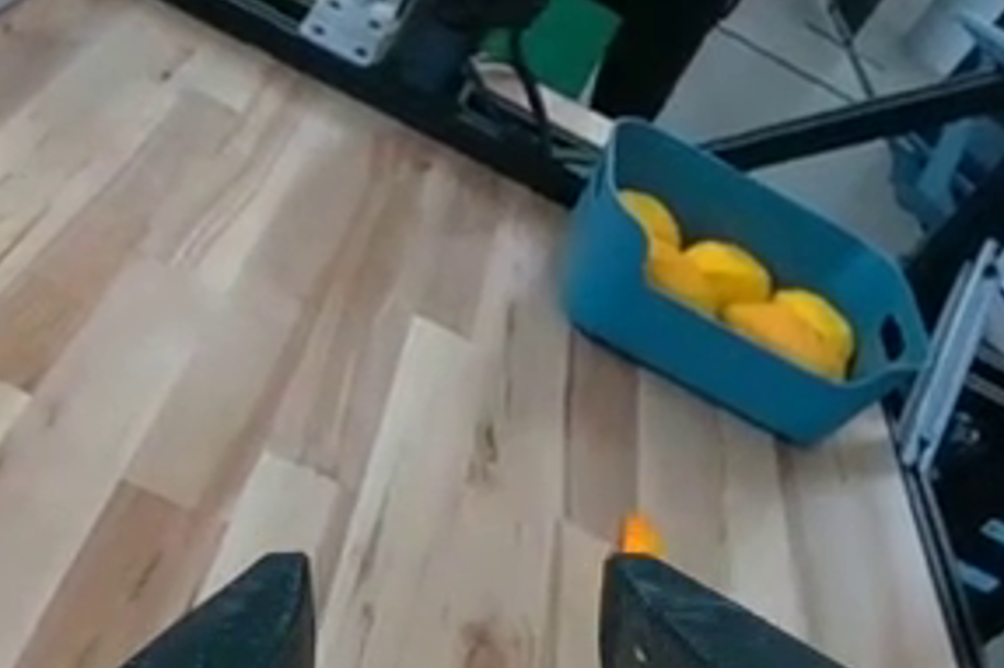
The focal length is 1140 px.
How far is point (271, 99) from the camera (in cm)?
68.1
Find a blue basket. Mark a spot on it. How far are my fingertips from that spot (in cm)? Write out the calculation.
Where the fingertips would meet: at (472, 613), depth ≈ 11.0 cm
Blue basket: at (729, 211), depth ≈ 70.0 cm
Forward = object depth - fingertip depth = 70.0 - 11.0 = 59.0 cm
Right of the fingertips ≈ 21.4 cm
Down from the fingertips ≈ -14.5 cm
Total distance = √(forward² + right² + down²) = √(59.0² + 21.4² + (-14.5)²) = 64.4 cm
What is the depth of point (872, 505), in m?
0.632
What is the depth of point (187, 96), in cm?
64.2
